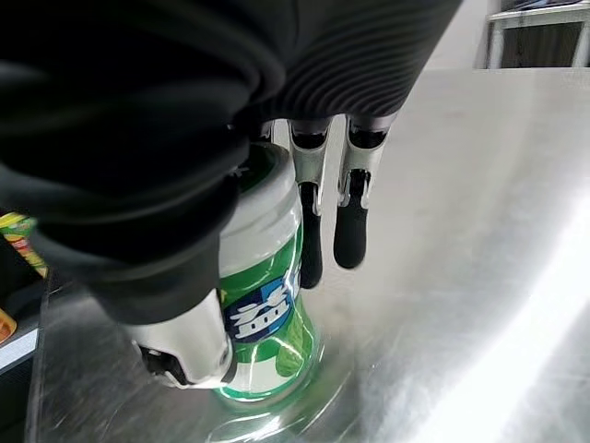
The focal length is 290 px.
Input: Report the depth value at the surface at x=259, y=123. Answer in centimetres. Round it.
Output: That's 9 cm.
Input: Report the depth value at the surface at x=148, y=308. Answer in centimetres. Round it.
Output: That's 6 cm.
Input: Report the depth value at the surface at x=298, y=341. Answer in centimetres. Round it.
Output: That's 12 cm.
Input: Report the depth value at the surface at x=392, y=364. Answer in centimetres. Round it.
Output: That's 14 cm.
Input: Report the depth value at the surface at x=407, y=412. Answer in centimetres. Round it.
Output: That's 12 cm.
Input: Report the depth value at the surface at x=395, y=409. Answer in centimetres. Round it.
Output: That's 12 cm.
